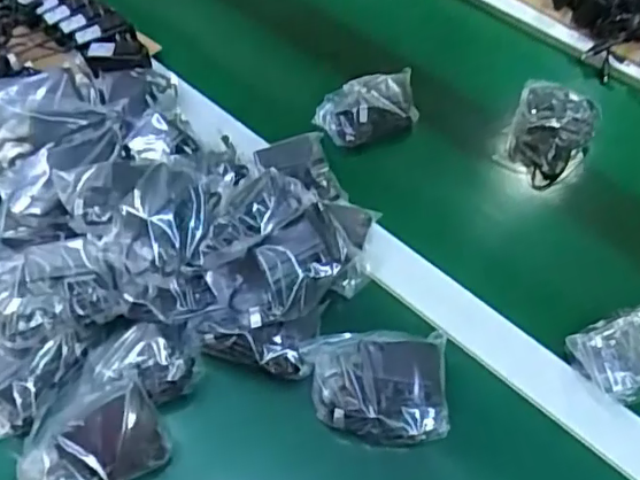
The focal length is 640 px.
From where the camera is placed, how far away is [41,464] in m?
0.49

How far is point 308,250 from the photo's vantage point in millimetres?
571

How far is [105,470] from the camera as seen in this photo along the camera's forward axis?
0.49 m

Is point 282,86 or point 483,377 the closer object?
point 483,377

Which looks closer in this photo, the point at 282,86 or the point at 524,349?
the point at 524,349

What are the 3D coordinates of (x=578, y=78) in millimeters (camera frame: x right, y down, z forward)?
(325, -203, 808)

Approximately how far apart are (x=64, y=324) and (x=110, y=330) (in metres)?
0.04

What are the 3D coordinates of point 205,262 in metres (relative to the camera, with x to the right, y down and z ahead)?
(-0.100, 0.019, 0.559)

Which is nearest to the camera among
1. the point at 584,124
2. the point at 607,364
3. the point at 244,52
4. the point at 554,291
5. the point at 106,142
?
the point at 607,364

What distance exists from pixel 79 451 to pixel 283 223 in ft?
0.81

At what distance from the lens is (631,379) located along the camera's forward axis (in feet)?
1.74

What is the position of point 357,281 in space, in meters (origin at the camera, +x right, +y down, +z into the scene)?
(0.036, 0.039, 0.603)

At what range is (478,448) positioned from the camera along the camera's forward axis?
56.9 cm

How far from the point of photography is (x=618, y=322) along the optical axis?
566 millimetres

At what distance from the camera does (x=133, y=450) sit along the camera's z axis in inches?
19.73

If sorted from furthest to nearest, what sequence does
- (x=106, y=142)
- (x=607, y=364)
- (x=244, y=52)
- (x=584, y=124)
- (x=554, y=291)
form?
(x=244, y=52) → (x=554, y=291) → (x=584, y=124) → (x=106, y=142) → (x=607, y=364)

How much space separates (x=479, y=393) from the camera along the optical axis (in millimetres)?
564

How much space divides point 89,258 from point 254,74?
46.40 inches

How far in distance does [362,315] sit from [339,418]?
0.12 meters

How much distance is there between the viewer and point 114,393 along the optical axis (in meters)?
0.49

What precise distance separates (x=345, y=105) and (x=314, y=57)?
0.91m

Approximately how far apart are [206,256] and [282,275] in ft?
0.23

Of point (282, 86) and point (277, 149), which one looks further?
point (282, 86)
